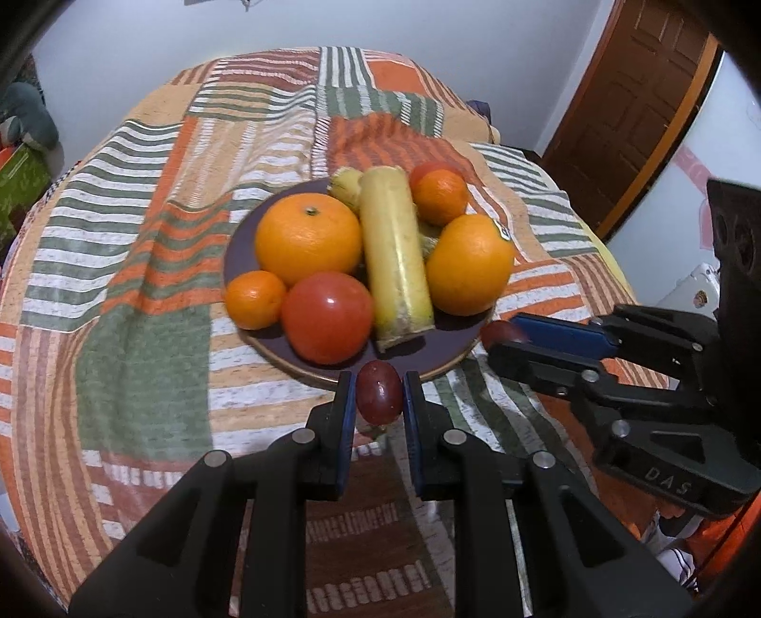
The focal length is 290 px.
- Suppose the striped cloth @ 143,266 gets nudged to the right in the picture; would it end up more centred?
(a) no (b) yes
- (b)
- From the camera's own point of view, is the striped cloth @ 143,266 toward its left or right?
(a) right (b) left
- (b)
